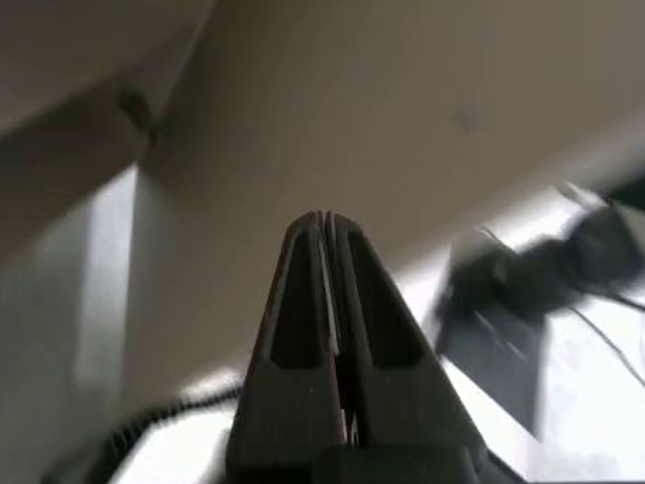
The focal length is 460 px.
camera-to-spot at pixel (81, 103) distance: 649 mm
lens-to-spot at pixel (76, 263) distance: 670 mm
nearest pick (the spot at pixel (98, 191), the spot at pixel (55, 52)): The spot at pixel (55, 52)
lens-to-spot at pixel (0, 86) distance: 339 mm
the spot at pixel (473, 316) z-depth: 518 mm
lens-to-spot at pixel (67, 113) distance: 636 mm
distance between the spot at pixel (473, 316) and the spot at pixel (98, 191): 524 mm
